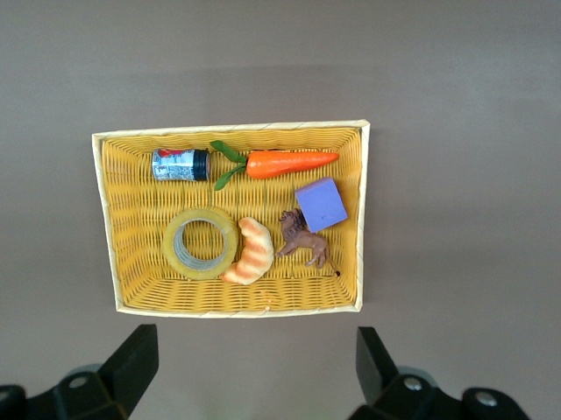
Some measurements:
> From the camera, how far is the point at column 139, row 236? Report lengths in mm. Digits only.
561
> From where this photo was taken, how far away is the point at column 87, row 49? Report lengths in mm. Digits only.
510
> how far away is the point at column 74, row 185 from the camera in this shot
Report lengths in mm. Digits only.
548
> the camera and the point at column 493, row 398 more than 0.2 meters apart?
no
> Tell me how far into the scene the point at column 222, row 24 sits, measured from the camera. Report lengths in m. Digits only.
0.505
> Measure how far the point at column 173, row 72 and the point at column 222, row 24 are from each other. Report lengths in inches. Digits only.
4.0
